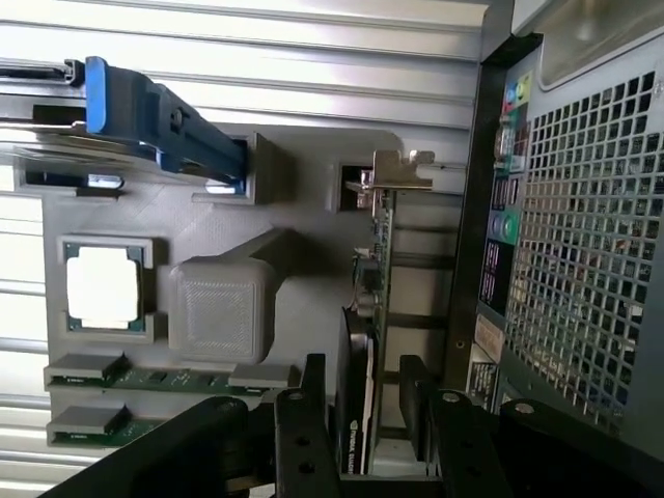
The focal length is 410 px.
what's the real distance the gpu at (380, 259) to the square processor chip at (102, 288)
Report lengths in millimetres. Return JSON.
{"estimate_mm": 170}

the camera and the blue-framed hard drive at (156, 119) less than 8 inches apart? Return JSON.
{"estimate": true}

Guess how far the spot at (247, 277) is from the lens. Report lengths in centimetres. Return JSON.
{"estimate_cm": 11.2}

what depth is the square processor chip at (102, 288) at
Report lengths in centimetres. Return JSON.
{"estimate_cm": 24.3}

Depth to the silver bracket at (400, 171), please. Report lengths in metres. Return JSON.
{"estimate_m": 0.127}

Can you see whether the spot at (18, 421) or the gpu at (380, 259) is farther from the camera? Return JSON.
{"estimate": "spot at (18, 421)"}

